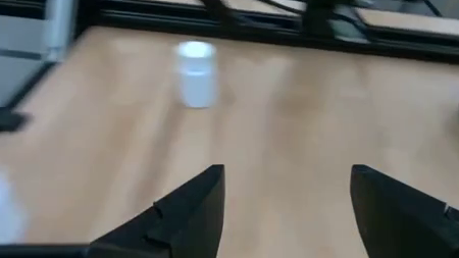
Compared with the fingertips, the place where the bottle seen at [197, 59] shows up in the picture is higher.
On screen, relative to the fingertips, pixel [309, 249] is lower.
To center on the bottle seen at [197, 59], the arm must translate left.
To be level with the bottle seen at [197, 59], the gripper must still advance 26.6 centimetres.
